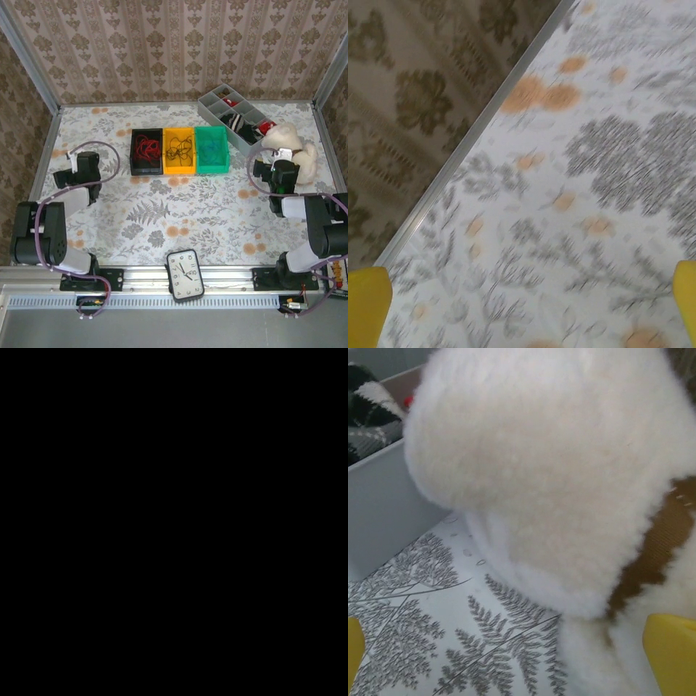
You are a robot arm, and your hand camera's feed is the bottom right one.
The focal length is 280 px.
Q1. side-to-side offset of the plush toy located at (x=556, y=471) from fingertips
[centimetres] Reply in plain English.
A1. Close to 1.8 centimetres to the right.

Q2. As seen by the hand camera, should the hand move up or down to line up on the plush toy located at (x=556, y=471)? Reply in plain English.
A2. Shift up.

Q3. At what distance from the camera does the plush toy located at (x=556, y=471) appear? [centimetres] Reply in plain English.
A3. I'd say 9.6 centimetres.

